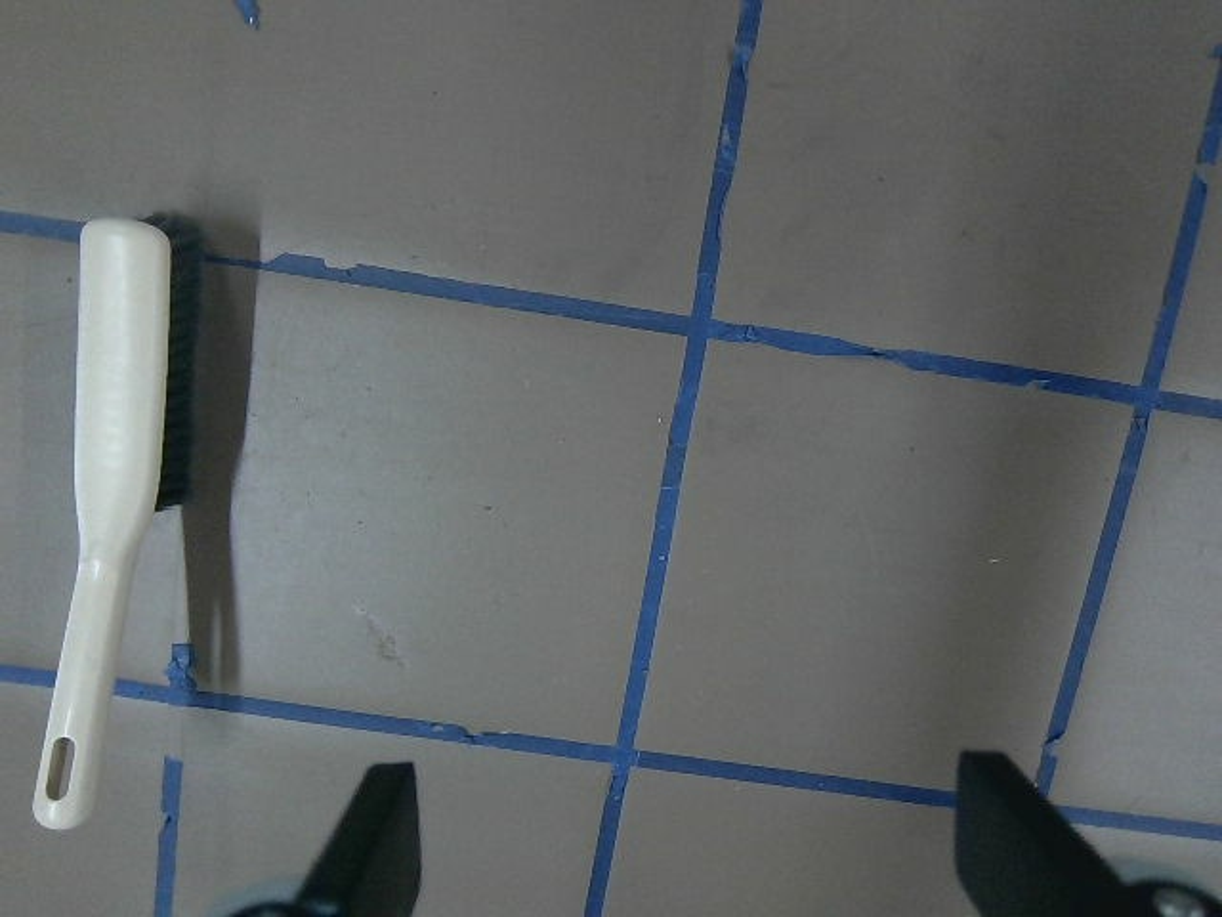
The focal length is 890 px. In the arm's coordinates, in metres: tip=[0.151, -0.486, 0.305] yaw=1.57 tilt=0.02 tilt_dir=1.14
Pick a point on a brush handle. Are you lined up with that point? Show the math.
Brush handle: at (125, 253)
Going straight down, the gripper lands at: (628, 498)
Gap right in the picture: about -0.222 m
Gap up in the picture: about 0.124 m
Picture right, in the arm's axes = (cos(yaw), sin(yaw)) = (cos(1.57), sin(1.57)) = (0.001, 1.000)
Picture up, in the arm's axes = (-sin(yaw), cos(yaw)) = (-1.000, 0.001)
Move = gap right * picture right + gap up * picture up = -0.222 * (0.001, 1.000) + 0.124 * (-1.000, 0.001) = (-0.124, -0.222) m
Goal = tip + move = (0.151, -0.486) + (-0.124, -0.222) = (0.027, -0.708) m
Length of the move = sqrt((-0.124)^2 + (-0.222)^2) = 0.254 m
Lined up (within 0.02 m)? 0.254 >= 0.02, so no
